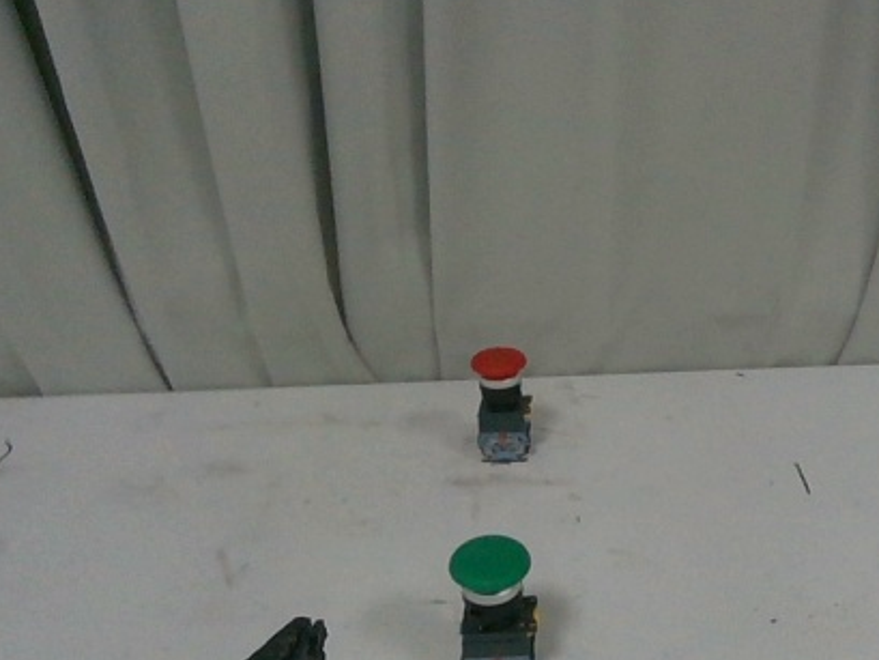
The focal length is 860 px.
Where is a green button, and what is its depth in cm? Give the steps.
Position in the image: (488, 564)
Opposite edges: (450, 565), (529, 565)
Span in pixels = 529 - 450 = 79 px
Real span ≈ 3.7 cm
Depth = focal length × real span / span in pixels = 860 × 3.7 / 79 = 40.3 cm
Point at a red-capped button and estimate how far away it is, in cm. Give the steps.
Position in the image: (493, 364)
Opposite edges: (471, 363), (525, 363)
Span in pixels = 525 - 471 = 54 px
Real span ≈ 3.7 cm
Depth = focal length × real span / span in pixels = 860 × 3.7 / 54 = 58.9 cm
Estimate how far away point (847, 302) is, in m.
0.69
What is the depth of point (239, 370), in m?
0.70
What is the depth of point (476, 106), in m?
0.57
